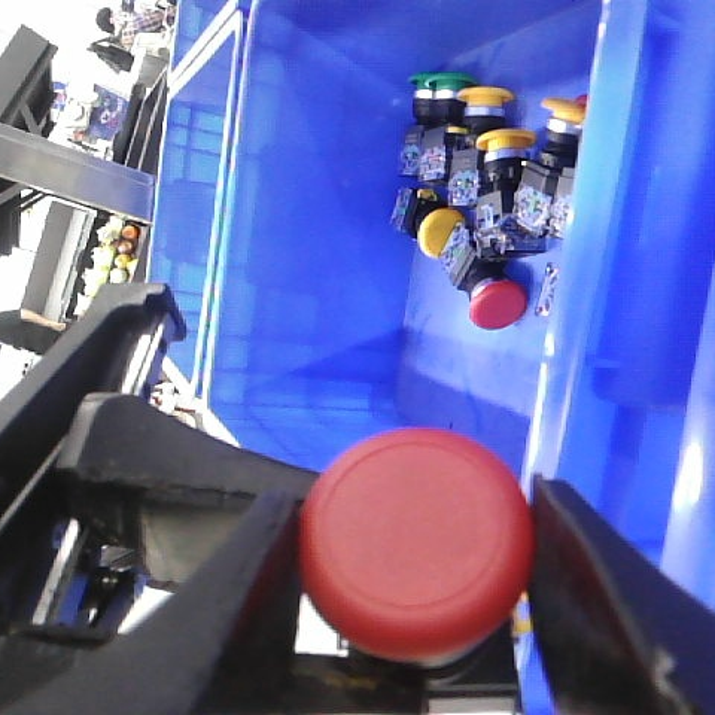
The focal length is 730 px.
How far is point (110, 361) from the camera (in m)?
0.178
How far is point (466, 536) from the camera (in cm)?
10.9
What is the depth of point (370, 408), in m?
0.615
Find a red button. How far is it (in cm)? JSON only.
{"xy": [416, 535], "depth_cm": 11.0}
